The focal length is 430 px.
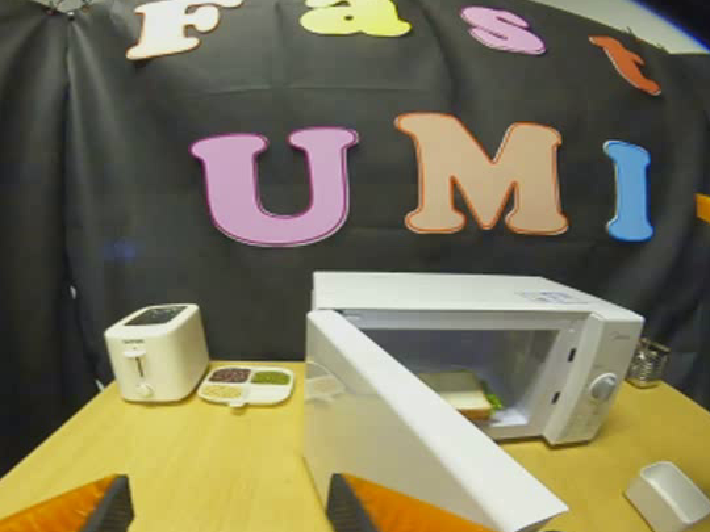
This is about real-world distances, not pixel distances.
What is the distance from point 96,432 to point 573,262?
98.4cm

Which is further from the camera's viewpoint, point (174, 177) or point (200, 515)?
point (174, 177)

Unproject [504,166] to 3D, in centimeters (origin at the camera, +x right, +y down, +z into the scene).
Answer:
(31.0, -23.2, 79.6)

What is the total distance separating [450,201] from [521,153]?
202 mm

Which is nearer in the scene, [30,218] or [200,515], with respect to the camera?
[200,515]

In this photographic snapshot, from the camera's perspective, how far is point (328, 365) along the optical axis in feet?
1.209

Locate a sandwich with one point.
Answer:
(470, 393)

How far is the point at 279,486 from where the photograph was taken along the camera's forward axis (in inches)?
16.92

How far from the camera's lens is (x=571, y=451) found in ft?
1.627

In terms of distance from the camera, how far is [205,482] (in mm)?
424

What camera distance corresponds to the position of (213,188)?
2.517 feet

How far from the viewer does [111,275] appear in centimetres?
76.8

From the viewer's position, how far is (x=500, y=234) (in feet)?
2.674

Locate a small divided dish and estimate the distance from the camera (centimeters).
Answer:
(246, 382), 70.3 centimeters

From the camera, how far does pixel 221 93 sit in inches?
29.38

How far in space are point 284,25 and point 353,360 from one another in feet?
2.562

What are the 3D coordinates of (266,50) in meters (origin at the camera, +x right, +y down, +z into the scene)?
(-0.139, -0.503, 0.740)

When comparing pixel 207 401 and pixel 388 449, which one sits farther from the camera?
pixel 207 401

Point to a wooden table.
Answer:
(191, 506)

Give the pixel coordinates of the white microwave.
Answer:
(546, 309)

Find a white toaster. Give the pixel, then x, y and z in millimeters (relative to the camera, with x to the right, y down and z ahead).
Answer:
[154,350], at (-313, 147, 591)

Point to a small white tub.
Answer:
(667, 499)

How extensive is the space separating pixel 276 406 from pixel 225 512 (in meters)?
0.283
